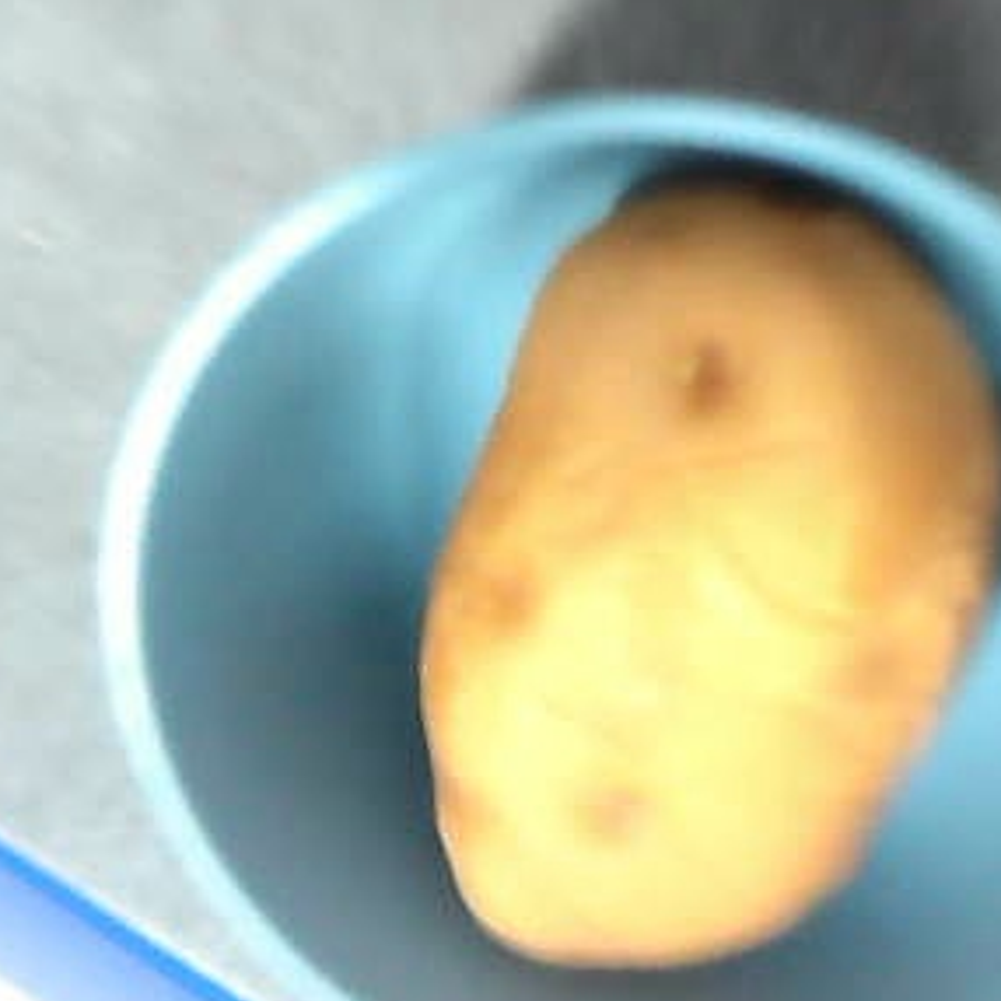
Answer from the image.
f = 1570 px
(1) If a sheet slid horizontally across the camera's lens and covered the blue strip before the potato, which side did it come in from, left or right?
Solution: left
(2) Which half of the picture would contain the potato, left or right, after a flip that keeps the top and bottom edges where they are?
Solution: left
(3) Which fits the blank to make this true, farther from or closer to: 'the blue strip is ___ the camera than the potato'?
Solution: farther from
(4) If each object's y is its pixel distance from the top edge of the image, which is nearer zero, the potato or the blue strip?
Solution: the potato
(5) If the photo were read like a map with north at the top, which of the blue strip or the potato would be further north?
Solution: the potato
